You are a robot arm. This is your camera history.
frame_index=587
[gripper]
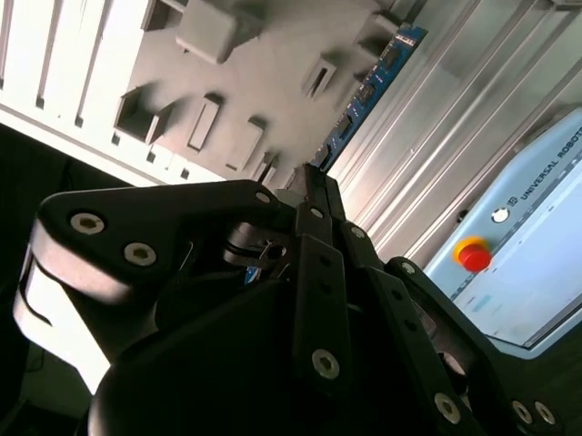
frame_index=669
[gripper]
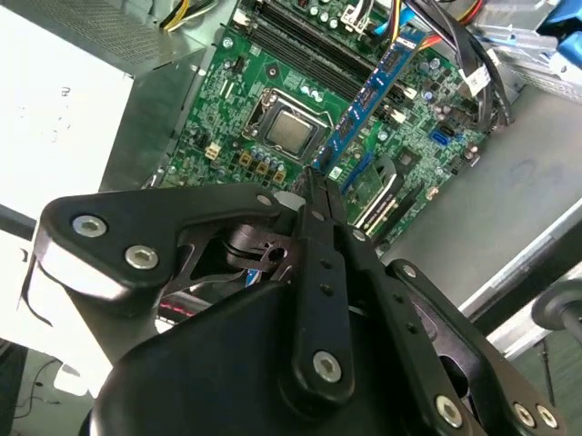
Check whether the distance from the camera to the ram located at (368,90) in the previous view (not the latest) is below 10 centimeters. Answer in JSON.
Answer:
{"value": false}
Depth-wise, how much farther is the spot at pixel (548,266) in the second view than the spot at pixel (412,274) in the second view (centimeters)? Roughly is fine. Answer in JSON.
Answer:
{"value_cm": 8}
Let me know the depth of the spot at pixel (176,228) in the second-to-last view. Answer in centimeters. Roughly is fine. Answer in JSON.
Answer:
{"value_cm": 8}
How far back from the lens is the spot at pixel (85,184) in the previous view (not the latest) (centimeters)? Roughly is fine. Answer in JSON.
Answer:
{"value_cm": 126}
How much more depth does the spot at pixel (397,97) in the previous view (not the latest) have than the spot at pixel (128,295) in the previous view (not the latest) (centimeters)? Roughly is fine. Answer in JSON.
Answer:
{"value_cm": 28}
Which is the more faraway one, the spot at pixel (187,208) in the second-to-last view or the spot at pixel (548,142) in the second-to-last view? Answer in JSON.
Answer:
{"value": "spot at pixel (548,142) in the second-to-last view"}
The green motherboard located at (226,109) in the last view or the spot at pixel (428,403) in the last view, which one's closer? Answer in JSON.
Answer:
{"value": "spot at pixel (428,403) in the last view"}
